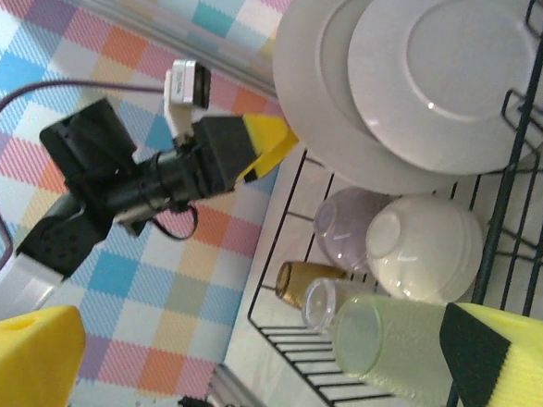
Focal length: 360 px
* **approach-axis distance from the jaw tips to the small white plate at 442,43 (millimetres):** 269
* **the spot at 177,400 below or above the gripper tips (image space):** below
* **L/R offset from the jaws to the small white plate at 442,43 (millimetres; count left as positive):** -159
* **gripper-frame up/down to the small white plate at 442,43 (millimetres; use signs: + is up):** 45
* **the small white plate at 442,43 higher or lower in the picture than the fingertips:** higher
